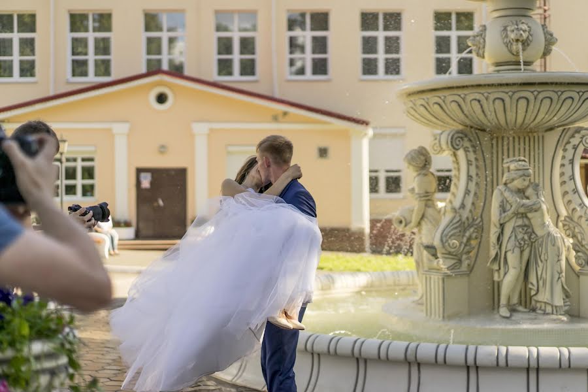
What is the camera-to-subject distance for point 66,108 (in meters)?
27.1

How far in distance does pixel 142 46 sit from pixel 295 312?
1010 inches

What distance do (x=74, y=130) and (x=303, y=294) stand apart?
2342cm

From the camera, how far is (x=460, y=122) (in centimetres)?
764

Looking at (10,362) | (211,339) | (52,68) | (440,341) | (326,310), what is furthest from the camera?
(52,68)

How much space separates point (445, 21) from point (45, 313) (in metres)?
28.5

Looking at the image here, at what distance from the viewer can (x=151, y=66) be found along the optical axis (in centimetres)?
2969

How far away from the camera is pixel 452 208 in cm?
771

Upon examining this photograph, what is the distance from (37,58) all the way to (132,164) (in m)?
5.56

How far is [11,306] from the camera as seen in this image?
216cm

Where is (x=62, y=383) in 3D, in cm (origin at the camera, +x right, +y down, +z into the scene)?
(-58, 47, 217)

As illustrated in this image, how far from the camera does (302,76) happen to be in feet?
96.9

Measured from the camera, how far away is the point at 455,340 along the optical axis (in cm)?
711

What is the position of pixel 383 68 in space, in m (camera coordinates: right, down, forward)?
(3.07, -4.35, 29.58)

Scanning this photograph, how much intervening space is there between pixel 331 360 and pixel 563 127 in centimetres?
332

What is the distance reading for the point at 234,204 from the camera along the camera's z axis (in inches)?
221

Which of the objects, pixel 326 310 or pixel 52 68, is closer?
pixel 326 310

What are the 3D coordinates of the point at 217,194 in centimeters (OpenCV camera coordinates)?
(-241, -5, 2744)

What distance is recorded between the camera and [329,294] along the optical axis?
33.8ft

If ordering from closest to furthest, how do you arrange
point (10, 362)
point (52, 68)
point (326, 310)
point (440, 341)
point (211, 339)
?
point (10, 362)
point (211, 339)
point (440, 341)
point (326, 310)
point (52, 68)

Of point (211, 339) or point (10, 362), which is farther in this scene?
point (211, 339)

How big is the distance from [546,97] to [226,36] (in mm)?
23300

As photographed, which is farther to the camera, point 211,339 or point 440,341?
point 440,341
